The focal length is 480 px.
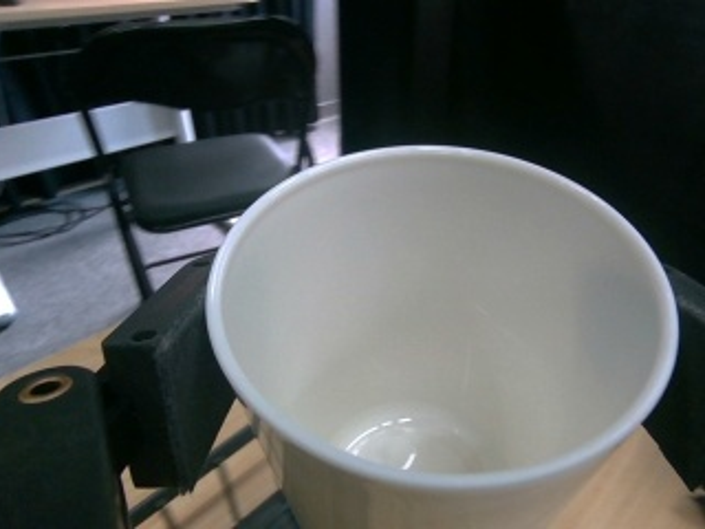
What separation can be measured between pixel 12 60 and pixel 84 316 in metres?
0.811

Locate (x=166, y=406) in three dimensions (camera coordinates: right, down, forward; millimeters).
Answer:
(-27, 20, 70)

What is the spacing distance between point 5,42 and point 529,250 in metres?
1.829

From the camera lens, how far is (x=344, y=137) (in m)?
1.314

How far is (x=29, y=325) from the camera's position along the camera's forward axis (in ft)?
4.288

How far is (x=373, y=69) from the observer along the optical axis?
1.173m

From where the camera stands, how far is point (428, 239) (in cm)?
9.7

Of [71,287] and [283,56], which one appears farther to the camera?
[71,287]

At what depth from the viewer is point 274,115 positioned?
209.0 centimetres

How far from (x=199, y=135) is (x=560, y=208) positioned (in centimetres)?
200.1

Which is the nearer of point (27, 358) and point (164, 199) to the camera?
point (164, 199)

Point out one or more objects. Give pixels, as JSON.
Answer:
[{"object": "cup", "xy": [441, 331]}]

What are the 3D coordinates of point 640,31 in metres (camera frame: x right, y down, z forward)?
(0.359, -0.290, 0.571)

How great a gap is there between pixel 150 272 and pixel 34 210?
80.4 centimetres

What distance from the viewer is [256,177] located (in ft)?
3.380

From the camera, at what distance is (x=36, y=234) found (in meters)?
1.670

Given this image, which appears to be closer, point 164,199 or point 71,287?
point 164,199

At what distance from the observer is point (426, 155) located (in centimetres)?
8.8
